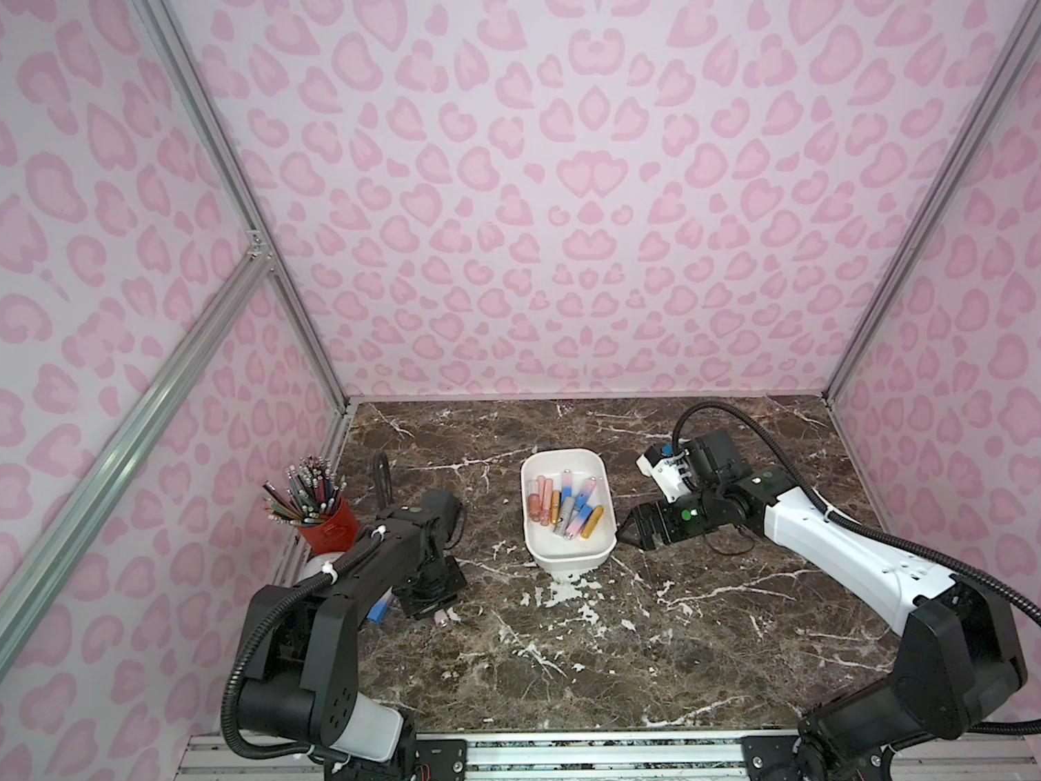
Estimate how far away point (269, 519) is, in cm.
84.6
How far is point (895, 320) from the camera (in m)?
1.06
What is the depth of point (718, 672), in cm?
84.0
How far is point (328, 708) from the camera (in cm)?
44.2
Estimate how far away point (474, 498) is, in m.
1.06
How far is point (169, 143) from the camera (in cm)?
75.0
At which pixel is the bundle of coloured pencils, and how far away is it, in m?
(313, 491), 0.886 m
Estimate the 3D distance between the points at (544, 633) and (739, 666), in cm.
32.5
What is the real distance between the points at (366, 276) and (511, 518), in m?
0.56
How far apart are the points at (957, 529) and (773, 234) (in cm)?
62.6
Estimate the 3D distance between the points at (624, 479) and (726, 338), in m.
0.40
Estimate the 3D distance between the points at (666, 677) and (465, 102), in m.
0.97
